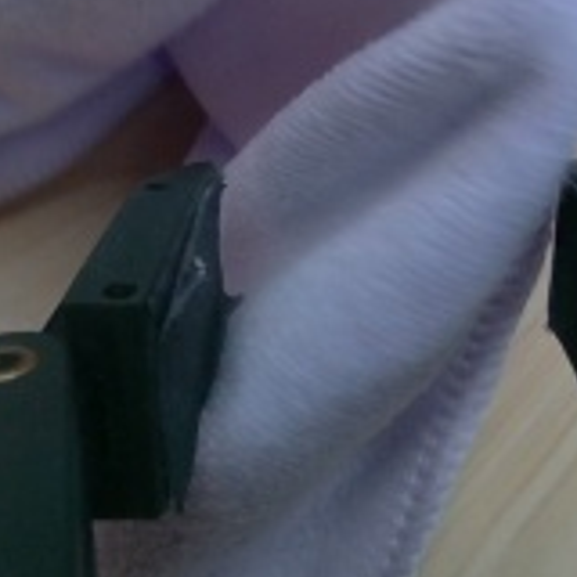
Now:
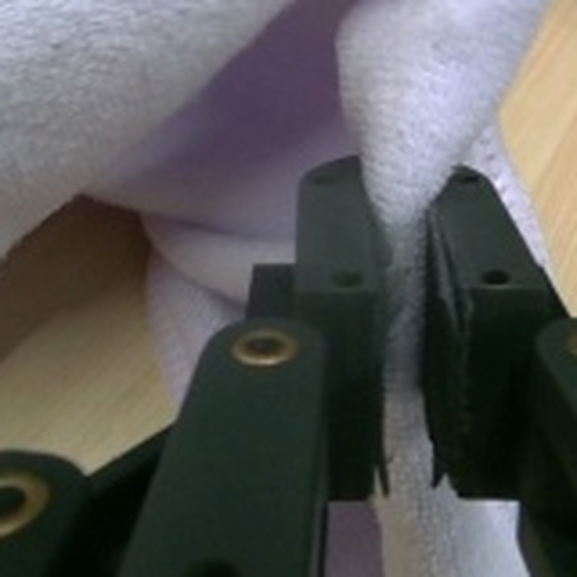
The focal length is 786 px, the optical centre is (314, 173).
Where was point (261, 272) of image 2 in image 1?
on the gripper
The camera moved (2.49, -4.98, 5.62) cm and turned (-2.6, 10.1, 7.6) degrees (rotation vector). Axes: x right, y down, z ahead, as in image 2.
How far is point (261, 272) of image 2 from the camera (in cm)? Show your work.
Same point in image 1: it moves with the camera, so can't triangulate
Depth ≈ 8.9 cm
